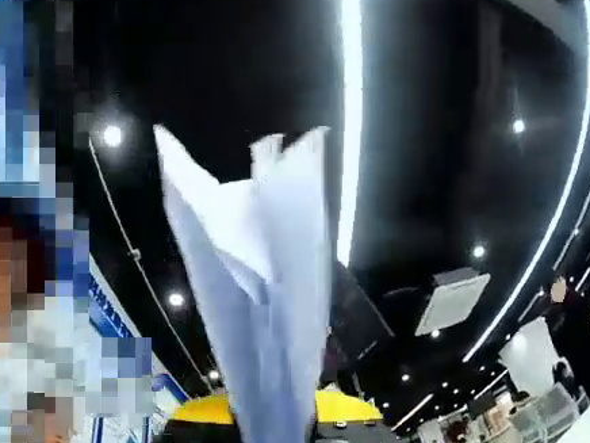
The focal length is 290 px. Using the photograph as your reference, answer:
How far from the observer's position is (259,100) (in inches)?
72.14

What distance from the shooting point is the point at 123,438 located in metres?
1.44

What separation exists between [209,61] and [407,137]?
1.62 m

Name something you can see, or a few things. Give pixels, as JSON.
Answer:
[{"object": "looser fan", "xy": [265, 343]}]

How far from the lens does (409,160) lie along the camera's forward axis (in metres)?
2.30

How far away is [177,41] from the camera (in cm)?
148.2

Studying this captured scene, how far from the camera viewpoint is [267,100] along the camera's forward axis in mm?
1842

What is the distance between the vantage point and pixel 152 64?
59.44 inches

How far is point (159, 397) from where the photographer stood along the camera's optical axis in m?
2.33

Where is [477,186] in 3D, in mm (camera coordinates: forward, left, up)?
(2543, -1909, 440)

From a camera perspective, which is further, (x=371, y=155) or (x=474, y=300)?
(x=474, y=300)

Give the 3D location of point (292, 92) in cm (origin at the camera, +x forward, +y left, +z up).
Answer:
(183.8, 0.1, 89.9)

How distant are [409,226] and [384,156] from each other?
2.681 feet

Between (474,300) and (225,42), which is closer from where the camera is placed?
(225,42)

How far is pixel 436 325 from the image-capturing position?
10.427 feet

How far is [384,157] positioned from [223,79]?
1389 mm

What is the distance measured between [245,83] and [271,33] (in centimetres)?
40.0

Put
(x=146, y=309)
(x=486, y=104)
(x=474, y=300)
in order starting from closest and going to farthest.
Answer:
(x=486, y=104)
(x=146, y=309)
(x=474, y=300)
